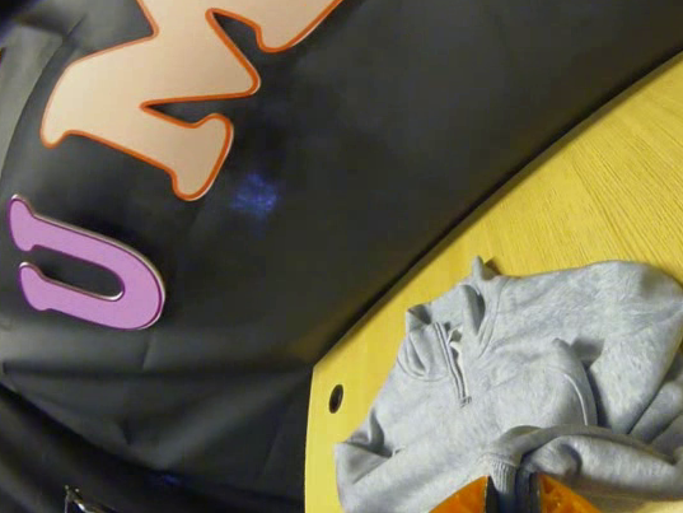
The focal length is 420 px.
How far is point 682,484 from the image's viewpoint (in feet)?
0.313

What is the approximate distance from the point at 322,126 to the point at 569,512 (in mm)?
422

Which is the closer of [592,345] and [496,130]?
[592,345]

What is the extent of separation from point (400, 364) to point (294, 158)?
0.302 meters

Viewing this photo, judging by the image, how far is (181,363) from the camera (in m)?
0.683

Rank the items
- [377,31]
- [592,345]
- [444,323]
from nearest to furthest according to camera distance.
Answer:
1. [592,345]
2. [377,31]
3. [444,323]

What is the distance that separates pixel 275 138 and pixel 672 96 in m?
0.441

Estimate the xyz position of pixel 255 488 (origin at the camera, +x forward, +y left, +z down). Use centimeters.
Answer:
(90.7, 29.1, 64.2)

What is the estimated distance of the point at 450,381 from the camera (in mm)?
392

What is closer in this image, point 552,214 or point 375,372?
point 552,214

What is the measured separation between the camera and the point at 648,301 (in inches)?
8.04

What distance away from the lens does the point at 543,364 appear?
0.784 ft

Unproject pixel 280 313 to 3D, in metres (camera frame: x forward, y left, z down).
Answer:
(0.638, 0.099, 0.096)

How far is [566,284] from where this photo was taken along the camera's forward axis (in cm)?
29.8

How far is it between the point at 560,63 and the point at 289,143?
29.6cm

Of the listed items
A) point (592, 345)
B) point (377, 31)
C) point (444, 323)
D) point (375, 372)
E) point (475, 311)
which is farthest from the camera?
point (375, 372)

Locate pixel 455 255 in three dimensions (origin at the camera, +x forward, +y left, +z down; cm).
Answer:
(53.8, -15.4, -0.3)

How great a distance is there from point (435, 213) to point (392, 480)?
0.356 m

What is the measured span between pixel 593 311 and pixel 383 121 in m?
0.293

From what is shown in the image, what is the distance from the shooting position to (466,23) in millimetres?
319

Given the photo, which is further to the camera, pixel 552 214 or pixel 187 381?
pixel 187 381

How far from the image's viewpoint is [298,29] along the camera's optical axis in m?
0.346

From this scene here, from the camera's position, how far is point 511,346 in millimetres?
330
